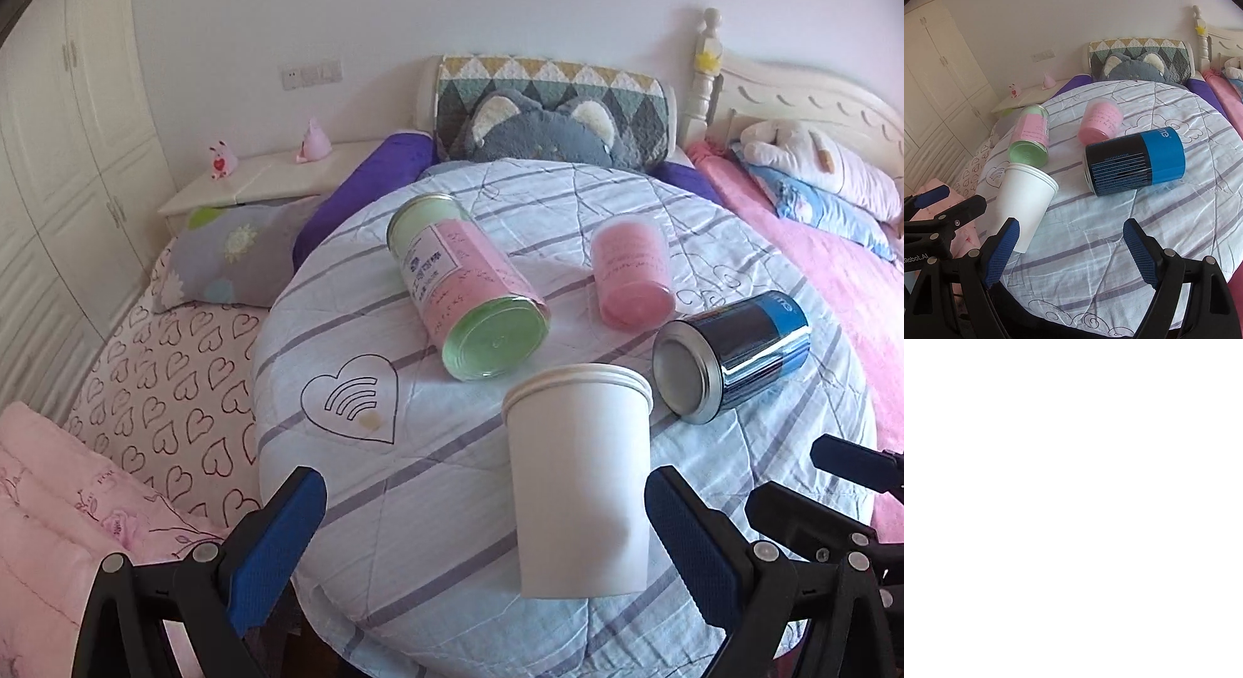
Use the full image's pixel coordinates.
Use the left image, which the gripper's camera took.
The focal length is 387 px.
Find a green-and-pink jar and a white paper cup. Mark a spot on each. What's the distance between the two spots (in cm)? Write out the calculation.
Green-and-pink jar: at (465, 291), depth ≈ 19.9 cm
White paper cup: at (578, 479), depth ≈ 14.0 cm
Gap across the image ≈ 9.3 cm
Depth gap = 19.9 - 14.0 = 5.9 cm
Straight-line distance = √(gap across the image² + depth gap²) = √(9.3² + 5.9²) = 11.0 cm
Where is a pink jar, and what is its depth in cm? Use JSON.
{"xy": [628, 273], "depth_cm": 23.6}
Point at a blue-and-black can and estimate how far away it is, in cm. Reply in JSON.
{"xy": [734, 353], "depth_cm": 18.1}
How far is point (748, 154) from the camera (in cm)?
81.9
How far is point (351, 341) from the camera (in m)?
0.253
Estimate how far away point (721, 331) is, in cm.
18.7
